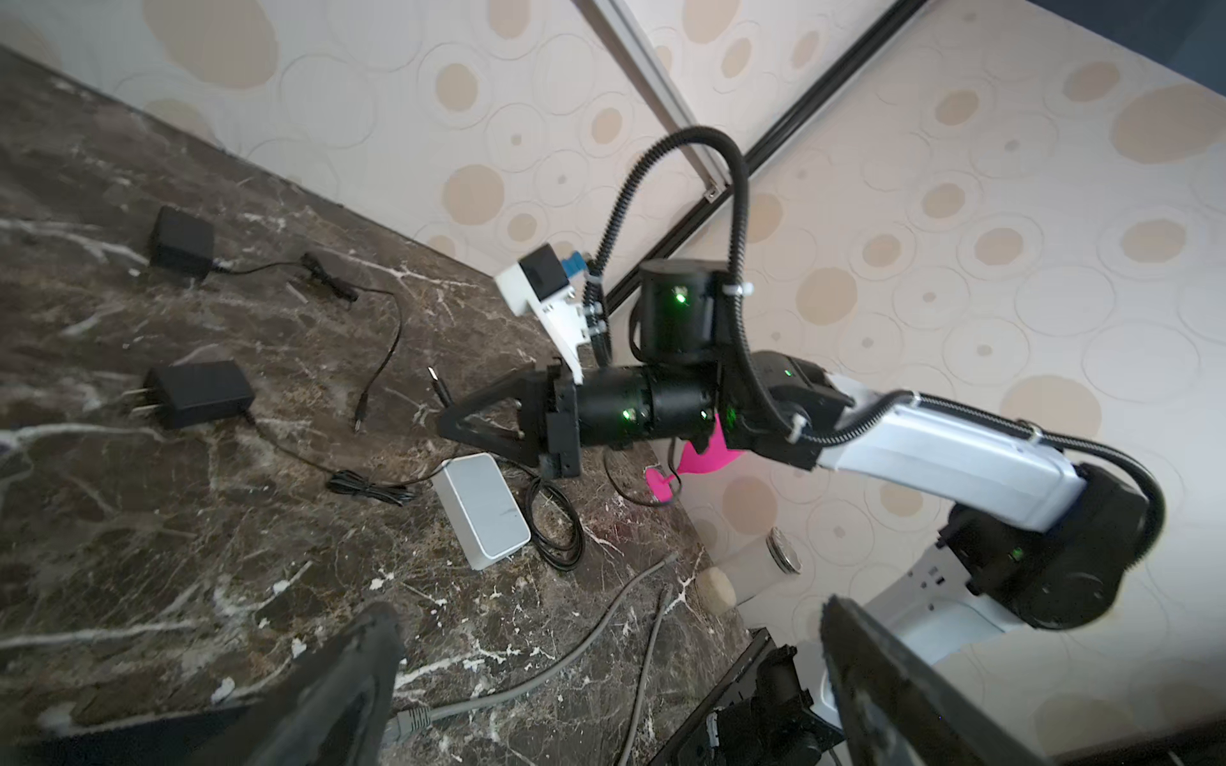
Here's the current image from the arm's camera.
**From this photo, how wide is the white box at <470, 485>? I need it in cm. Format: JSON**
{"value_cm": 6.8}

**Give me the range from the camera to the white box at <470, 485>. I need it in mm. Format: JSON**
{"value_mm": 436}

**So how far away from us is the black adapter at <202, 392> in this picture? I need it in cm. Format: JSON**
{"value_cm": 30.3}

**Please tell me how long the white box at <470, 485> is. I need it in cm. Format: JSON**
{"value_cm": 10.4}

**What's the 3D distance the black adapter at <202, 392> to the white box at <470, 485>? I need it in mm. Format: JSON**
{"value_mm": 219}

